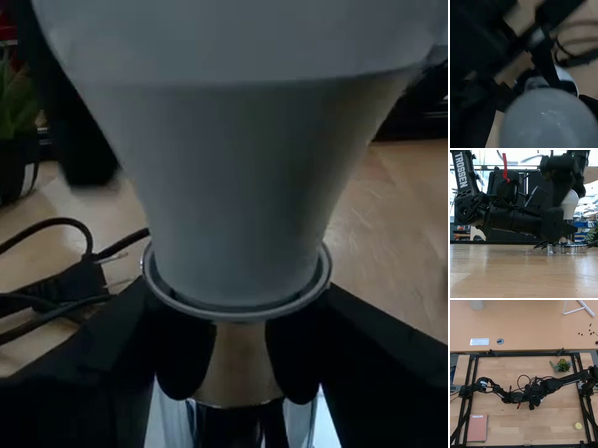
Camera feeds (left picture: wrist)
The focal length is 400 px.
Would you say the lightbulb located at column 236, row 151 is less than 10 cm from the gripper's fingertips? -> yes
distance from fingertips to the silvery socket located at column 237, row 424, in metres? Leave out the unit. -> 0.032
